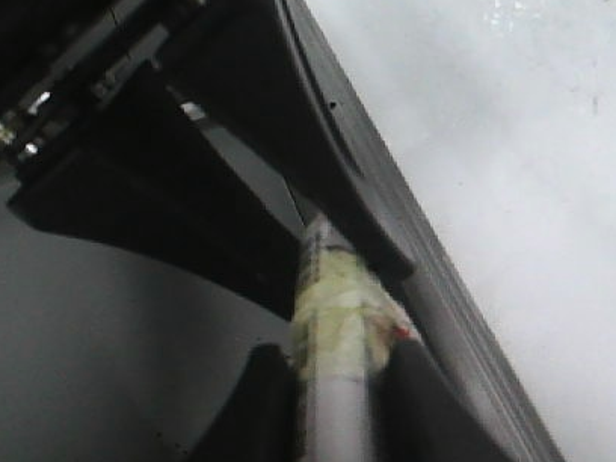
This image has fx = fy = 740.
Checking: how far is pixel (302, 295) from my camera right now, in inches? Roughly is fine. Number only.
5

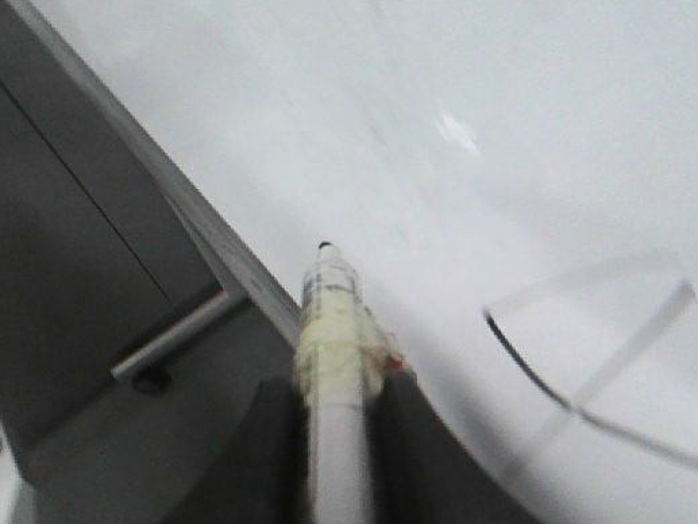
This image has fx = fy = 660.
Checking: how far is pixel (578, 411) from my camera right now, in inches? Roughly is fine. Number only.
10

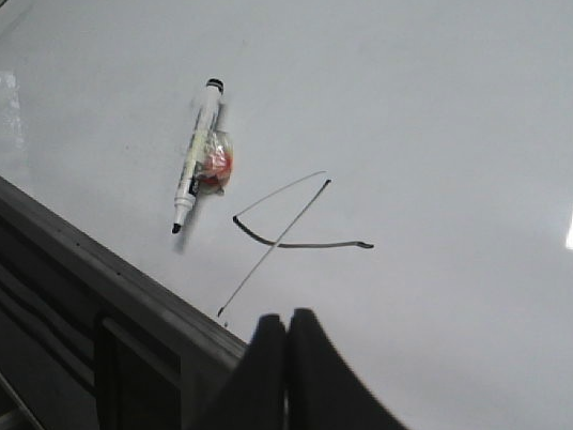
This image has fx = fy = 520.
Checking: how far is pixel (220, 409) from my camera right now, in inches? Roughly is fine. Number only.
3

